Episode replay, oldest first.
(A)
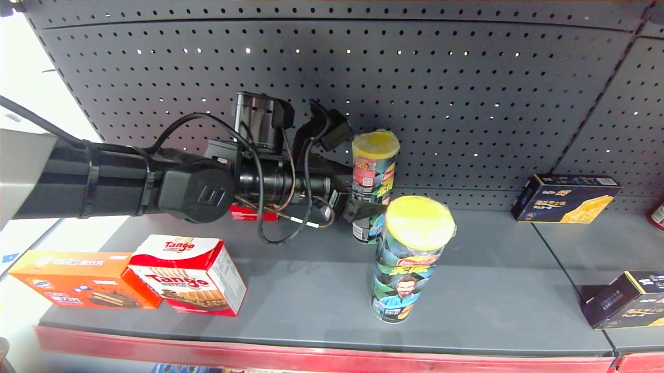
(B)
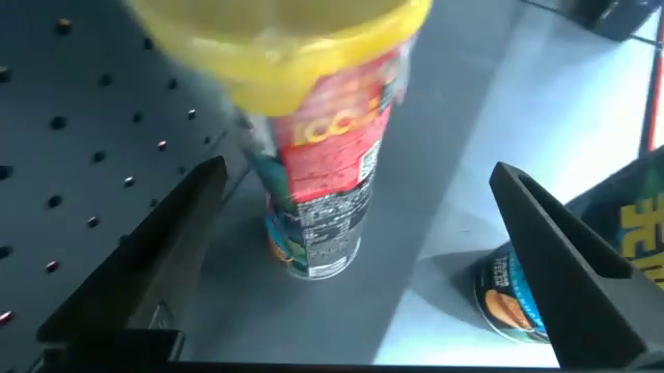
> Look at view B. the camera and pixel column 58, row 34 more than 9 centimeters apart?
yes
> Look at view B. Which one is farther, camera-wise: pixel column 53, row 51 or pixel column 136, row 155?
pixel column 136, row 155
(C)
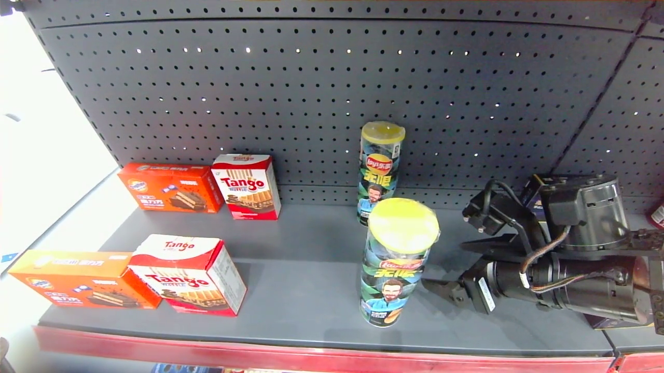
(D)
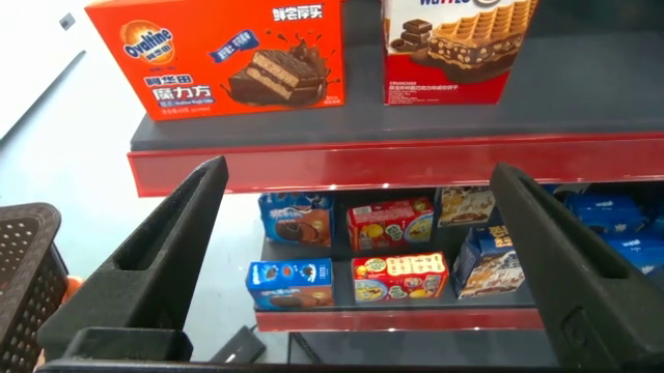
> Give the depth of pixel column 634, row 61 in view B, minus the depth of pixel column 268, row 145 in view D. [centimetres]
10.2 centimeters
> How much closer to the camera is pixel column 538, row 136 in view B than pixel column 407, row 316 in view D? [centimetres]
23.2 centimeters
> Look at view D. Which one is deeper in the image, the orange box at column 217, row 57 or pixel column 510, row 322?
pixel column 510, row 322
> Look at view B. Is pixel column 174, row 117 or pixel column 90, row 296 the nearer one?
pixel column 90, row 296
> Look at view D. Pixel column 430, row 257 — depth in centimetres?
51.7 centimeters
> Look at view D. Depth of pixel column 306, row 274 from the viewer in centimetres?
50.9 centimeters
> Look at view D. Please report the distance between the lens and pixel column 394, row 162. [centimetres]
26.9 centimeters
